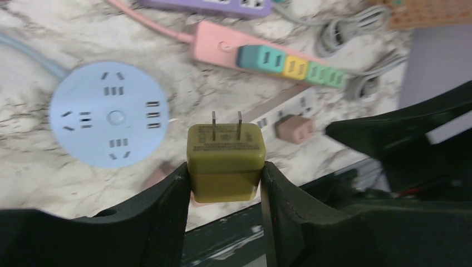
Prompt: How wide do my fingers need to spread to hold the yellow plug at column 225, row 146? Tell me briefly.
Response: Looks like 4.0 cm.

Prompt: Compute the depth of the round blue socket hub at column 108, row 111 in camera coordinates. Answer in a sentence.
Response: It's about 23.5 cm away.

